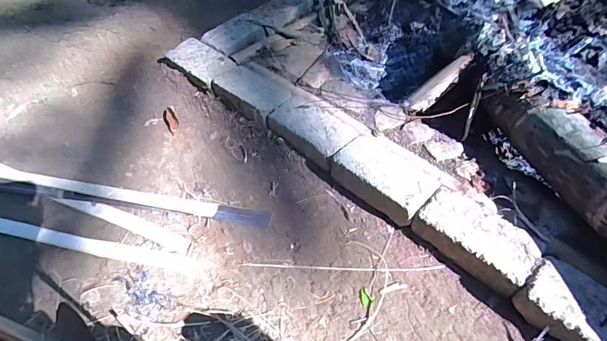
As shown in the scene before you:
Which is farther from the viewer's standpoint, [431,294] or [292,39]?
[292,39]

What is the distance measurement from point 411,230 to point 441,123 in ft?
1.03

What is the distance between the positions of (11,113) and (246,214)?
75.1 cm

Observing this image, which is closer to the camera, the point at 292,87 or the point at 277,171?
the point at 277,171

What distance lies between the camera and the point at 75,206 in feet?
2.65

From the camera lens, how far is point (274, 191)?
843 mm

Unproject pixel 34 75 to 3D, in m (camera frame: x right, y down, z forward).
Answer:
(-0.823, -0.290, 1.142)

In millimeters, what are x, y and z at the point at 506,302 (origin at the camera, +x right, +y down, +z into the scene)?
(355, 232, 654)

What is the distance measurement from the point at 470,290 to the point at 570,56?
0.78m

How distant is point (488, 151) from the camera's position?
0.91m

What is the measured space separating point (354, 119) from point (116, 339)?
672mm

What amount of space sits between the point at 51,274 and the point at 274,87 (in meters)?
0.63

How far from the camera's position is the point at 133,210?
80.8 centimetres

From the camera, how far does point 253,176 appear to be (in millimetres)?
873

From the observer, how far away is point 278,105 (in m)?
0.92

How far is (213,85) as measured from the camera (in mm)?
1001

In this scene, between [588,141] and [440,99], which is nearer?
[588,141]

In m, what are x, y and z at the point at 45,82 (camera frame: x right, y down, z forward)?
(-0.768, -0.261, 1.111)

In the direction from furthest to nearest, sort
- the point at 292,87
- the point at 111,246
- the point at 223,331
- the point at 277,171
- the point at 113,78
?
the point at 113,78 > the point at 292,87 > the point at 277,171 > the point at 111,246 > the point at 223,331

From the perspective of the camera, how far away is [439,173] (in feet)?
2.61

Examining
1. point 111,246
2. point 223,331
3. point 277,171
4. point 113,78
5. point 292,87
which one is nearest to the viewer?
point 223,331

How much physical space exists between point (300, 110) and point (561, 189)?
22.16 inches

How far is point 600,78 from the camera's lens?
1.00 m
